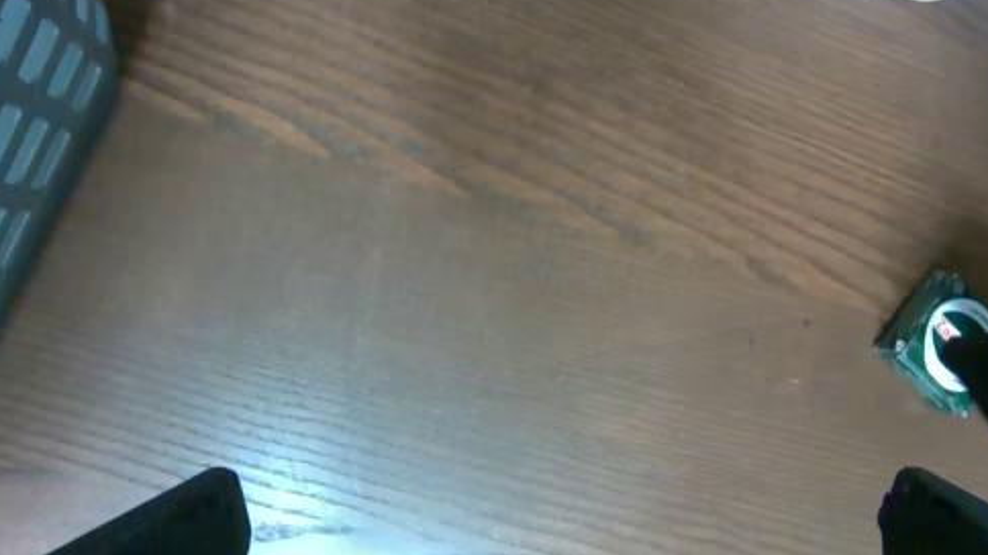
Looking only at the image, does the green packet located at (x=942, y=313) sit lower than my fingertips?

no

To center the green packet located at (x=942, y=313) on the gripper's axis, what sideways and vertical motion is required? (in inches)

right 9.0, down 4.8

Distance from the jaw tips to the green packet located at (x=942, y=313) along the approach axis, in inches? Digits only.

10.8

